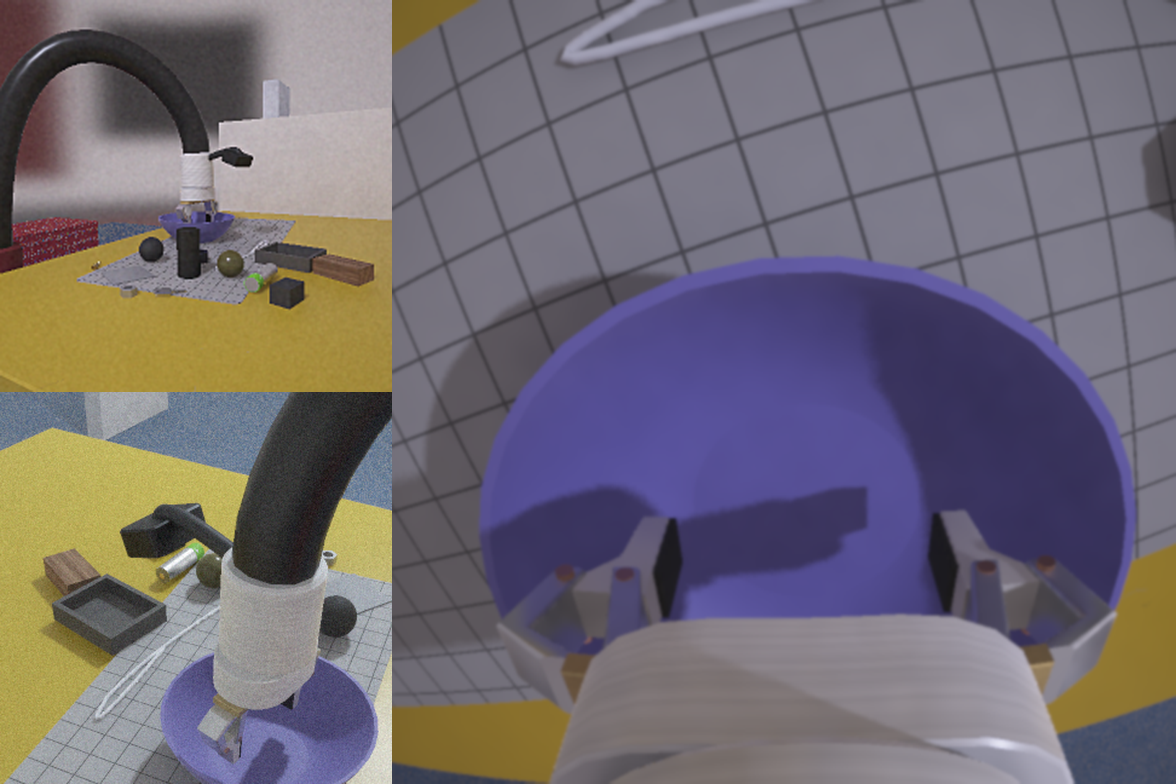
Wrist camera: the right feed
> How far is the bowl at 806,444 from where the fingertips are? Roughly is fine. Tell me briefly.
Distance from the fingertips to the bowl at 806,444: 3 centimeters.
